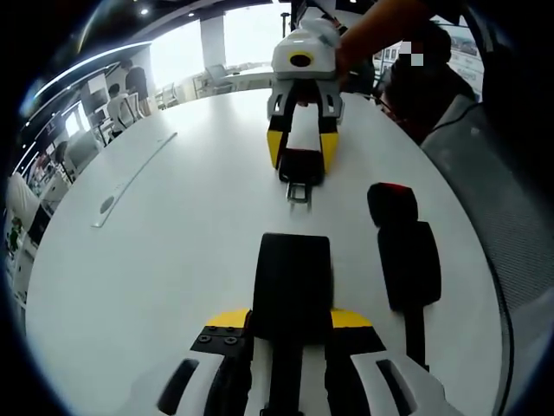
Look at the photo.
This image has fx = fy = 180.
the spot at pixel [292, 107]-the spot at pixel [312, 122] closer to camera:
the spot at pixel [292, 107]
deeper object, the spot at pixel [170, 349] vs the spot at pixel [413, 141]:
the spot at pixel [413, 141]
closer: the spot at pixel [301, 129] or the spot at pixel [182, 100]:
the spot at pixel [301, 129]
the spot at pixel [166, 283] camera depth:
13.7 centimeters
